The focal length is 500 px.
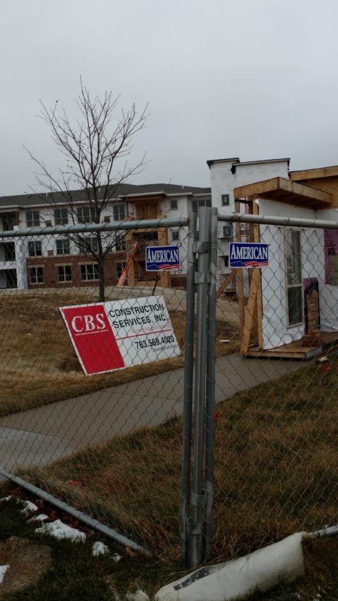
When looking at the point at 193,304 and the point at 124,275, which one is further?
the point at 124,275

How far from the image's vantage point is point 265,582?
8.02ft

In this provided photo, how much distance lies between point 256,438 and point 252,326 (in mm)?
4676

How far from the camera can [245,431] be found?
4.75 m

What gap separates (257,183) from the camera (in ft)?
27.0

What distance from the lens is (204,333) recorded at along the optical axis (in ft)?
7.92

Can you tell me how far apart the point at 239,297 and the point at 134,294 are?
1737mm

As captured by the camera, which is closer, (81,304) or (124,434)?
(124,434)

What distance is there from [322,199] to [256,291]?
277 cm

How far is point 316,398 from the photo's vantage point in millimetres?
5981

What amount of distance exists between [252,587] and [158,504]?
0.96 metres

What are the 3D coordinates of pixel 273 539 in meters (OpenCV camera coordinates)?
(0.57, 1.30, 2.73)

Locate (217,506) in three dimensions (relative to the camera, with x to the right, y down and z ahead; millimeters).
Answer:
(314, 1339, 3256)

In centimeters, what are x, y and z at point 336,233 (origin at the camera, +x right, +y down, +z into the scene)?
(349, -140, 1032)

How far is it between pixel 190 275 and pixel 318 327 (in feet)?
28.9

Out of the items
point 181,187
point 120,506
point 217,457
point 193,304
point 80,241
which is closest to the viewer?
point 193,304

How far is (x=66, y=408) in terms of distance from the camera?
6.11m

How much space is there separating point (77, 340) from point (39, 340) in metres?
0.54

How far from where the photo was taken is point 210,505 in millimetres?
2524

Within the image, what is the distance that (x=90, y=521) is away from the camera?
3.07 m

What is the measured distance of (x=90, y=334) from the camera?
741 cm

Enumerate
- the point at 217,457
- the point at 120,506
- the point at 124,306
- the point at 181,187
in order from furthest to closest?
the point at 181,187, the point at 124,306, the point at 217,457, the point at 120,506

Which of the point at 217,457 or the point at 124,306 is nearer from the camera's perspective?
the point at 217,457
